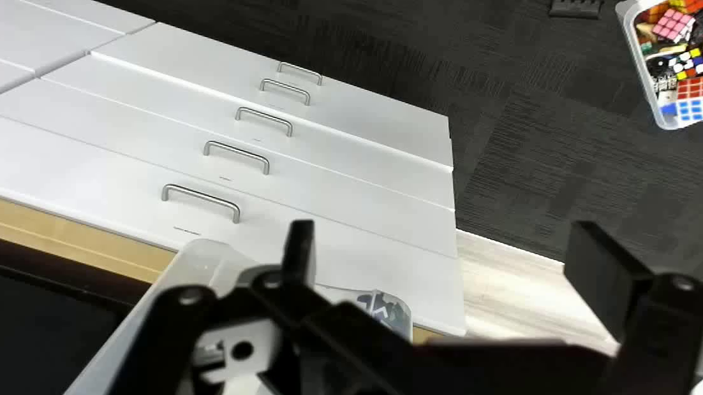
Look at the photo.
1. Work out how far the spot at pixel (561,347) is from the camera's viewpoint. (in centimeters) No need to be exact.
The camera is 10 cm from the spot at pixel (561,347).
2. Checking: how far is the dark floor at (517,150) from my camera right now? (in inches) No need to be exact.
The dark floor at (517,150) sits about 55 in away.
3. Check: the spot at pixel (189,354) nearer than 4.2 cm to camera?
no
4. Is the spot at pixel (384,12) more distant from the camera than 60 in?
no
